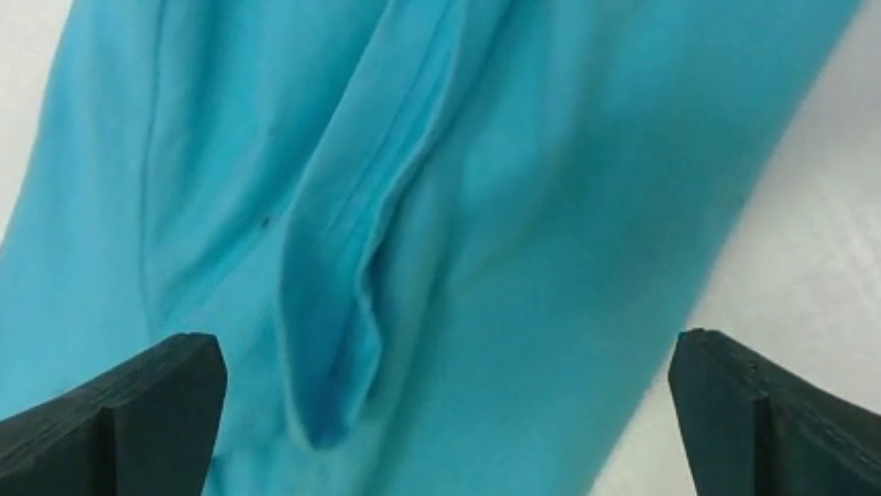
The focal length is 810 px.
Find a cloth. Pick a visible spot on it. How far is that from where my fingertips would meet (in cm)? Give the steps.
Where the fingertips would meet: pixel (446, 352), depth: about 14.9 cm
Cloth: pixel (435, 203), depth: about 21.6 cm
Ahead = object depth - fingertip depth = 21.6 - 14.9 = 6.7 cm
Right of the fingertips: about -0.6 cm
Down from the fingertips: about -3.1 cm
Total distance = sqrt(ahead^2 + right^2 + down^2) = sqrt(6.7^2 + (-0.6)^2 + (-3.1)^2) = 7.4 cm
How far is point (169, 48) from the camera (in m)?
0.229
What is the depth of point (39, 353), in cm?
25.7
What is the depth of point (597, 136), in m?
0.208
